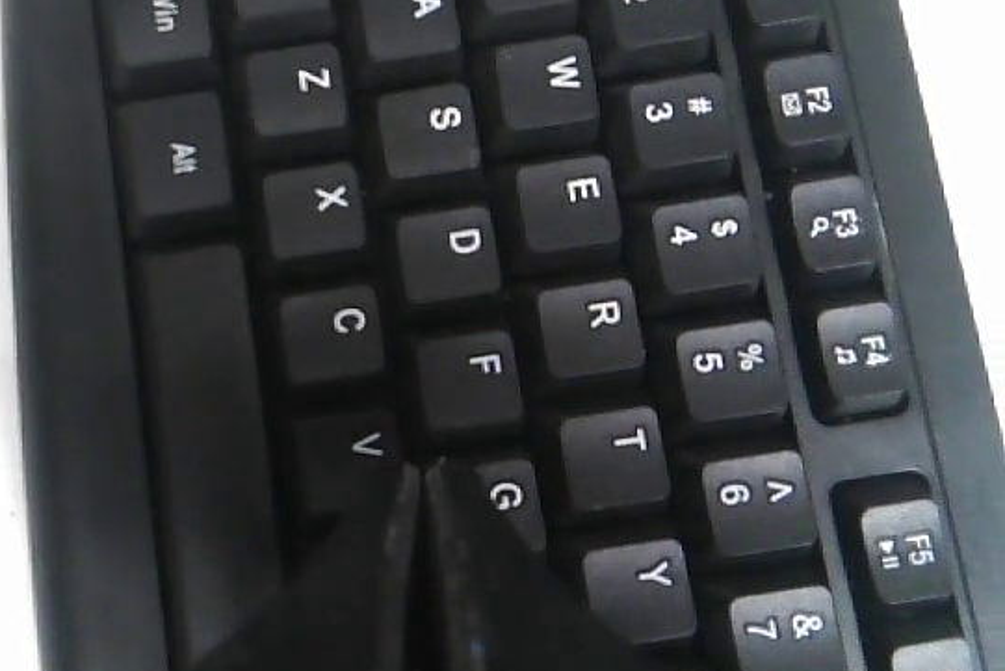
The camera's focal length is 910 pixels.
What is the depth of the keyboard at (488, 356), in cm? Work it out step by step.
Actual size ~ 14.4 cm
Edges: (21, 356), (979, 356)
Size in pixels = 979 - 21 = 958 px
Distance = focal length * actual size / size in pixels = 910 * 14.4 / 958 = 13.7 cm
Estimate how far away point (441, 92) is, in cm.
13.9
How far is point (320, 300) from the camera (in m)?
0.135
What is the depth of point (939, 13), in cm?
15.6
